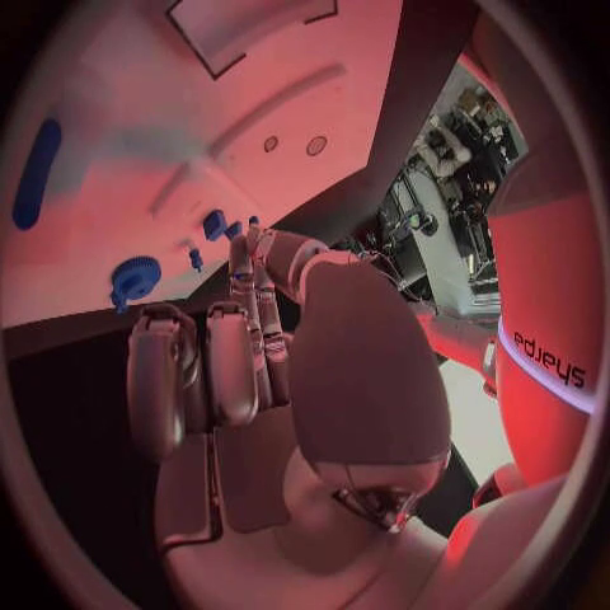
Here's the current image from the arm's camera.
Estimate the distance from the camera to point (205, 139). Roughly is fine. Answer: 0.08 metres
What's the range from the camera to point (361, 131)? Roughly is fine. Answer: 0.15 metres
Range to point (178, 270)? Roughly is fine. Answer: 0.20 metres
Let me know the depth of point (407, 256). Roughly is fine. Answer: 1.29 metres
